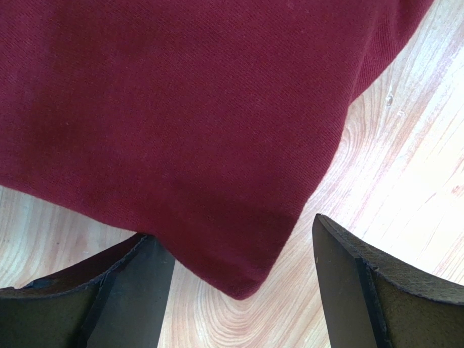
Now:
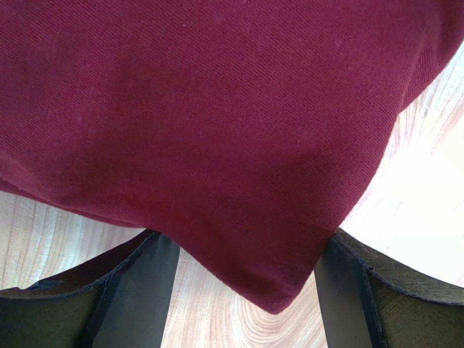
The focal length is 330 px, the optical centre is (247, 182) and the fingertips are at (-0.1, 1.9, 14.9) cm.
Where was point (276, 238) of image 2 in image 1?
[233, 220]
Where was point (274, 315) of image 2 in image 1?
[241, 313]
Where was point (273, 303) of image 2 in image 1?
[237, 288]
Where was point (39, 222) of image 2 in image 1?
out of view
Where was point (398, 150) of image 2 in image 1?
[365, 139]
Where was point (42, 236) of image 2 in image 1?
out of view
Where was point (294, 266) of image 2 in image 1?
[256, 247]
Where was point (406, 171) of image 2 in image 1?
[373, 162]
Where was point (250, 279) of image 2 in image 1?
[213, 263]
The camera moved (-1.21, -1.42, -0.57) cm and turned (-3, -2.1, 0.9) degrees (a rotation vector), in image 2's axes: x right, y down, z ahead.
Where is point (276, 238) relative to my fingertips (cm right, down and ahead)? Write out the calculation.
Same point in image 1: (233, 220)
Lens distortion: small
Corrected for the turn = (233, 220) rotated by (3, 2.1, -0.9) degrees = (246, 203)
Parallax in y = 203 - 238 = -35 px
Pixels from centre = 203 - 182 = 21 px
Depth = (focal length × move down - pixels from centre × move ahead) / parallax = (330 × (-1.42) - 21 × (-0.57)) / (-35) = (-468.6 - (-11.97)) / (-35) = -456.63 / (-35) = 13.0 cm
Right of the camera = (x - centre x) × depth / focal length = (276 - 247) × 13.0 / 330 = 1.1 cm
Down from the camera = (y - centre y) × depth / focal length = (238 - 182) × 13.0 / 330 = 2.2 cm
From the fingertips = (right, down, depth) - fingertips = (1.1, 2.2, 13.0) - (-0.1, 1.9, 14.9) = (1.2, 0.3, -1.9) cm
Is that point where the fingertips would close? maybe
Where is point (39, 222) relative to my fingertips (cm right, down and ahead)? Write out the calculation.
Same point in image 1: out of view, so can't triangulate
Depth ≈ 13.8 cm
Right of the camera = (x - centre x) × depth / focal length = (39 - 247) × 13.8 / 330 = -8.7 cm
Down from the camera = (y - centre y) × depth / focal length = (222 - 182) × 13.8 / 330 = 1.7 cm
From the fingertips = (right, down, depth) - fingertips = (-8.7, 1.7, 13.8) - (-0.1, 1.9, 14.9) = (-8.6, -0.2, -1.1) cm
Is that point where the fingertips would close? no
